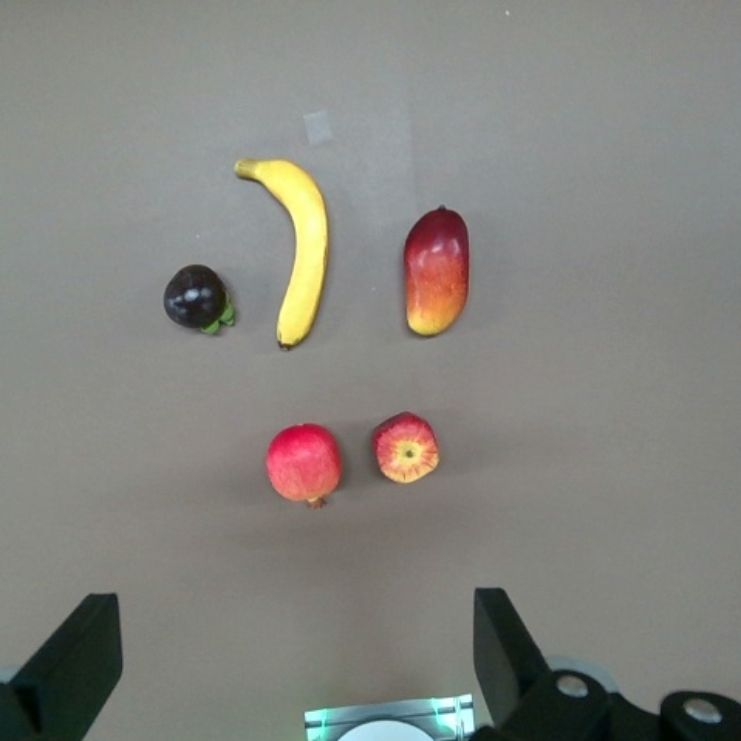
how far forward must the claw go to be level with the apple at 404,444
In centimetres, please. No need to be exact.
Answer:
I'd say 41 centimeters.
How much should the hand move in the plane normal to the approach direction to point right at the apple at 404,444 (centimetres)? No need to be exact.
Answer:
It's 7 centimeters right and 4 centimeters down.
